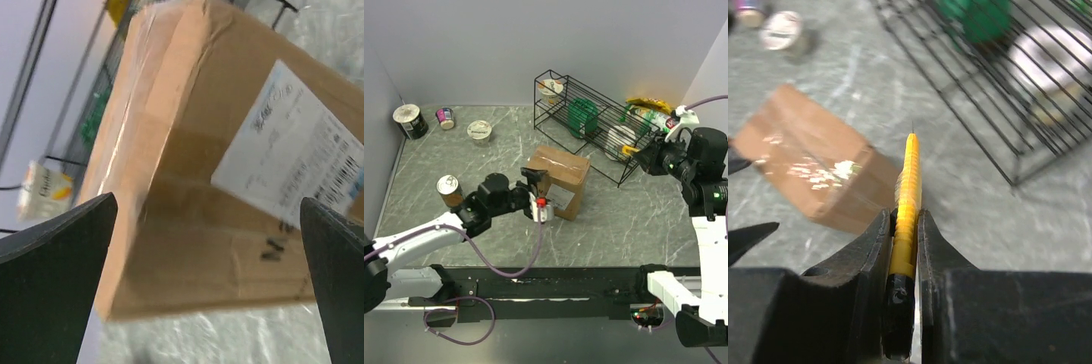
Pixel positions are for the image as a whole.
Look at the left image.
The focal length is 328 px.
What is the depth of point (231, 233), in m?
0.19
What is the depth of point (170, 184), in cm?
15.8
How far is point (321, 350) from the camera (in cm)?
29.9
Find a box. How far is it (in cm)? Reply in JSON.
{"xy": [187, 198], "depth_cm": 16.6}
